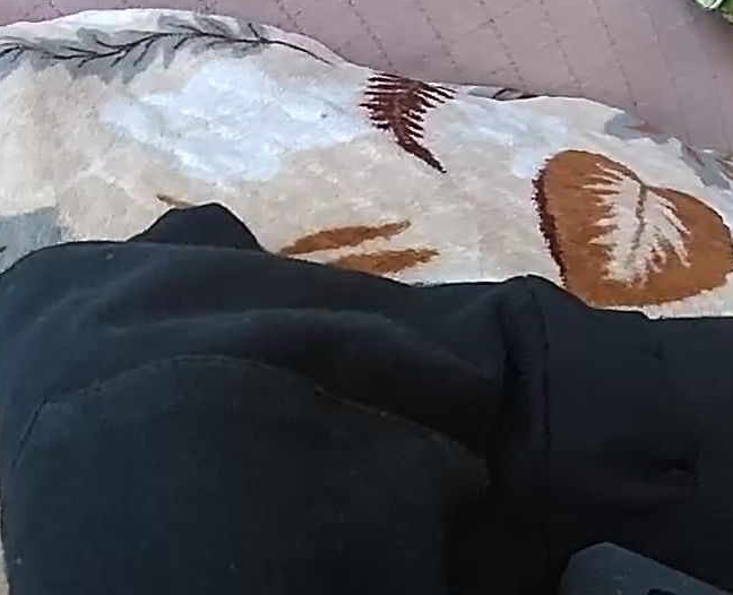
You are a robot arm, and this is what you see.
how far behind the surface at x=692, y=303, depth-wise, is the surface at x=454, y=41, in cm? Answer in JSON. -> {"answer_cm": 13.4}
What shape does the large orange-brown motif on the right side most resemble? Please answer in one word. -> Heart
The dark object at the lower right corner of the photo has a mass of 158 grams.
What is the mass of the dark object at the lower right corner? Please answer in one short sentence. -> Its mass is 158 grams.
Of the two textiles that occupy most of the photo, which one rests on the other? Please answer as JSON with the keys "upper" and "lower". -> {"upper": "black garment", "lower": "leaf-patterned blanket"}
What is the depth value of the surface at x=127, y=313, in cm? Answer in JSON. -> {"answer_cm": 10.8}
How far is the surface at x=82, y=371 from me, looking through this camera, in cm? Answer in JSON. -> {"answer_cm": 9.7}
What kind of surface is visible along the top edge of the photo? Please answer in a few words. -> Pinkish quilted fabric
